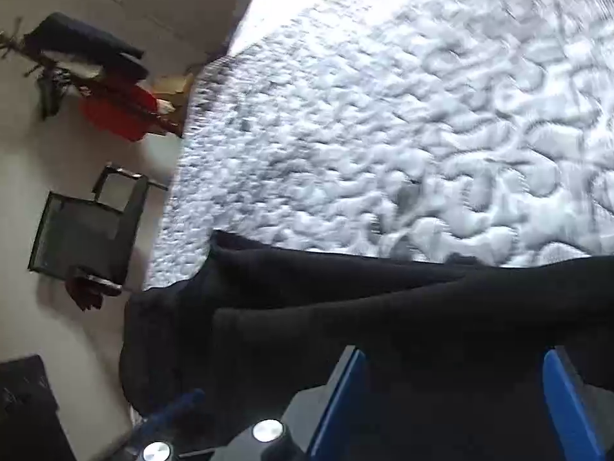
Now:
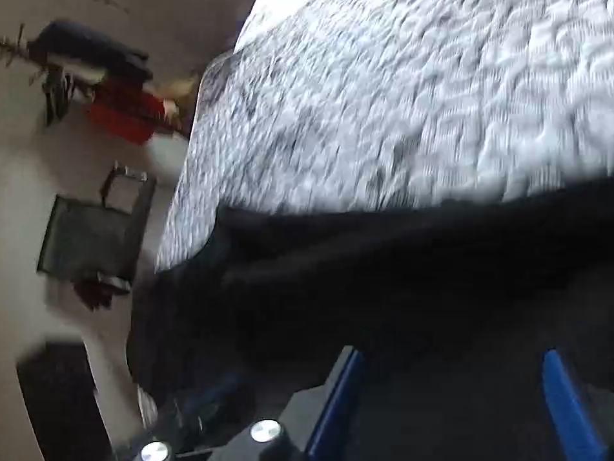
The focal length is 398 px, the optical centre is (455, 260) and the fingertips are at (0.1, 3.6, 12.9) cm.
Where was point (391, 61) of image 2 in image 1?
[395, 88]
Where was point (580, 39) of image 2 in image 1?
[601, 88]
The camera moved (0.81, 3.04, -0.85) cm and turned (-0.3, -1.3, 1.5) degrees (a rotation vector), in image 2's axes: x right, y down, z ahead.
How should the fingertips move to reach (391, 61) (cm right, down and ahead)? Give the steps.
Same point in image 1: (395, 88)
Lens distortion: too large to triangulate
Depth ~ 28.7 cm
Right of the camera ~ -5.1 cm
Down from the camera ~ -16.0 cm
From the fingertips = (right, down, depth) - fingertips = (-5.1, -16.0, 28.7) - (0.1, 3.6, 12.9) = (-5.2, -19.6, 15.8) cm
Would closing now pinch that exact spot? no
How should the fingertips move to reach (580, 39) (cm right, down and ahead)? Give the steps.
Same point in image 1: (601, 88)
Lens distortion: too large to triangulate
Depth ~ 18.4 cm
Right of the camera ~ 6.7 cm
Down from the camera ~ -12.0 cm
From the fingertips = (right, down, depth) - fingertips = (6.7, -12.0, 18.4) - (0.1, 3.6, 12.9) = (6.6, -15.6, 5.5) cm
Would closing now pinch that exact spot? no
